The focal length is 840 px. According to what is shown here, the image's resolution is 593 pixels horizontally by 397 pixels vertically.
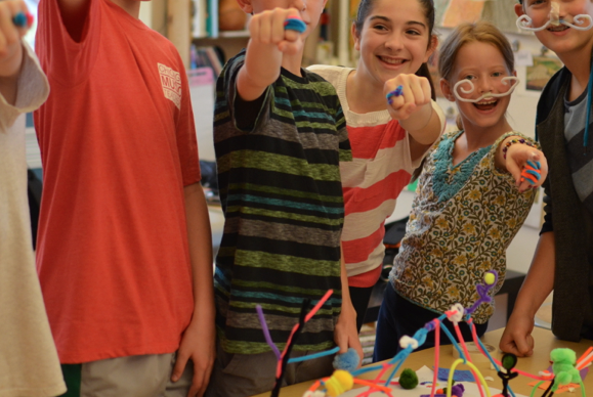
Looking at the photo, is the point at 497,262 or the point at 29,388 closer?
the point at 29,388

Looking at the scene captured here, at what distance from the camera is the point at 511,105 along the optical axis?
3.56 m

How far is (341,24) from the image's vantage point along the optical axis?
520 cm

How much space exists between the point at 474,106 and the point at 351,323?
1.63 feet

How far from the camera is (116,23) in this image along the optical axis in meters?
1.31

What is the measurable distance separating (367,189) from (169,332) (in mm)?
475

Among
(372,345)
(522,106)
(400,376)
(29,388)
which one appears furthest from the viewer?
(522,106)

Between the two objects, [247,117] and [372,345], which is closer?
[247,117]

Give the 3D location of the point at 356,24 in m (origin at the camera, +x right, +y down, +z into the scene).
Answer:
(0.12, -0.35, 1.68)

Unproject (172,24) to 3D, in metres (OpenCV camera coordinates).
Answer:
(-0.72, -1.02, 4.85)

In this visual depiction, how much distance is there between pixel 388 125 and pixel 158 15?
368 centimetres

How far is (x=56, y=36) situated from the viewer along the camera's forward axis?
46.6 inches

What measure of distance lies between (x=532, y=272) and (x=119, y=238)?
0.86 meters

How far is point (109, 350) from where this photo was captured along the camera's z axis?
127 centimetres

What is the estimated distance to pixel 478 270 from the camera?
1583mm

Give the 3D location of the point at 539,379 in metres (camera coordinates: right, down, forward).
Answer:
(0.37, 0.28, 1.31)

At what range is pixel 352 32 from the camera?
1.73m

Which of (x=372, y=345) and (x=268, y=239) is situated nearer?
(x=268, y=239)

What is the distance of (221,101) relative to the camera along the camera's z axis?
1334 mm

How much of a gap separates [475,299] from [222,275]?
0.51 meters

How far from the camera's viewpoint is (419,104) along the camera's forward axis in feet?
4.19

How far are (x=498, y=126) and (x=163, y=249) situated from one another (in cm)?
73

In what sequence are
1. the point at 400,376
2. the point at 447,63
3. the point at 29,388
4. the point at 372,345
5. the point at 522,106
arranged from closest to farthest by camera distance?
1. the point at 29,388
2. the point at 400,376
3. the point at 447,63
4. the point at 372,345
5. the point at 522,106
